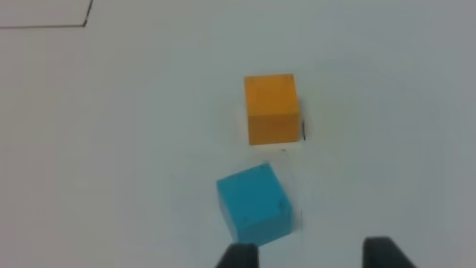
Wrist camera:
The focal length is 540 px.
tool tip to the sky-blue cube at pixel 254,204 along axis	22.1 cm
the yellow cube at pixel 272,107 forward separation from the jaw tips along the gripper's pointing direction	29.3 cm
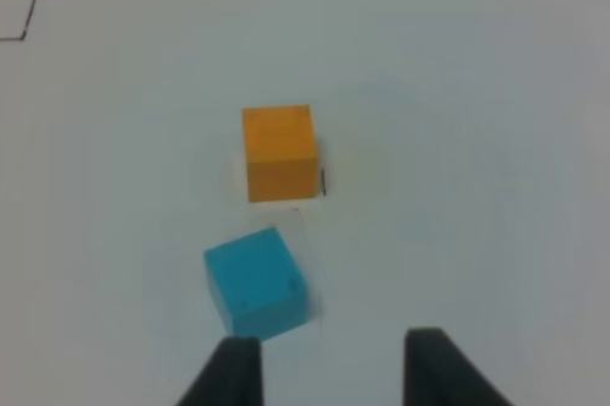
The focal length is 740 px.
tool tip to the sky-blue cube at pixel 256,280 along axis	22.2 cm
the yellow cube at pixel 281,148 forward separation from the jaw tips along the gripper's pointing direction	29.5 cm
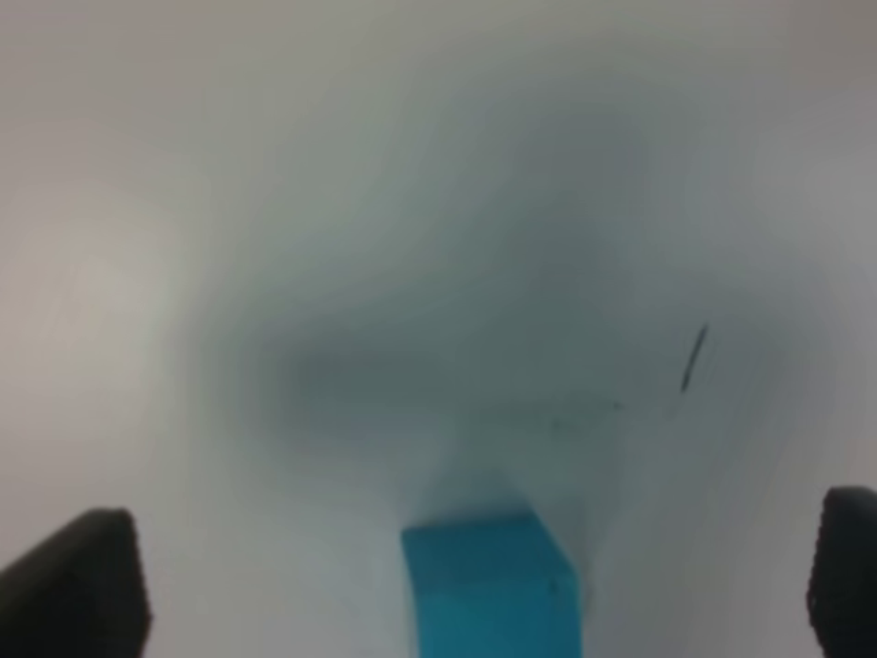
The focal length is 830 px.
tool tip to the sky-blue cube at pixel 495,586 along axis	6.0 cm
